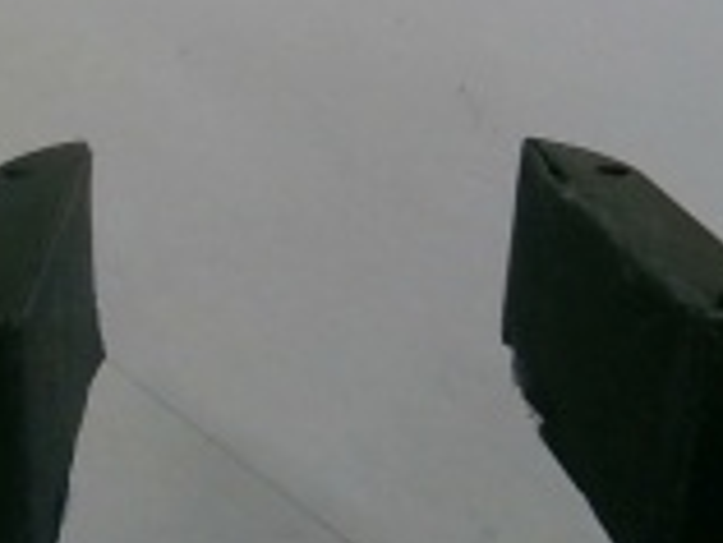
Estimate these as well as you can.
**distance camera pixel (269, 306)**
17.2 centimetres

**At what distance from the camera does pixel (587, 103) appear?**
20.5 centimetres

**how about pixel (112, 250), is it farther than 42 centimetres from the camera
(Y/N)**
N

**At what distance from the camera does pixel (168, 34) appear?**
20.1 centimetres

